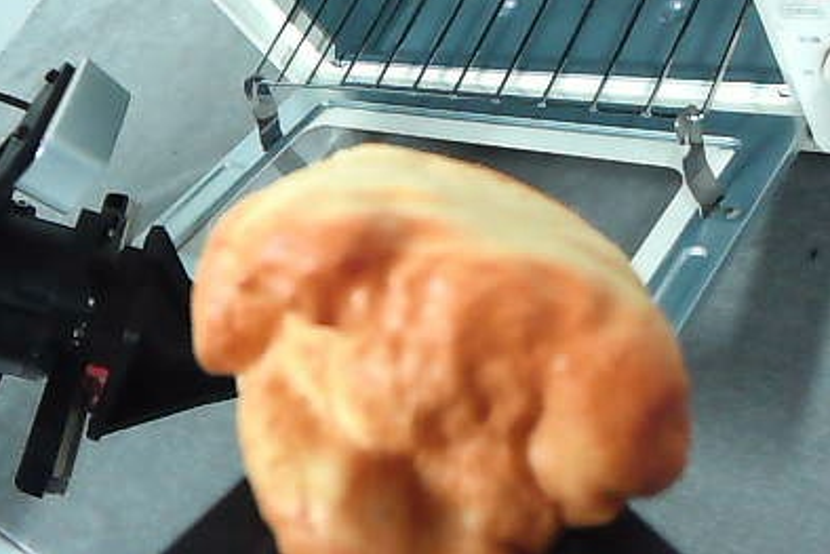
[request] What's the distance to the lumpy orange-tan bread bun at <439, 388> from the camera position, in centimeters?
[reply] 7.9 centimeters or so.
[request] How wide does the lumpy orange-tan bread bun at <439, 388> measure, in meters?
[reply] I'd say 0.041 meters.
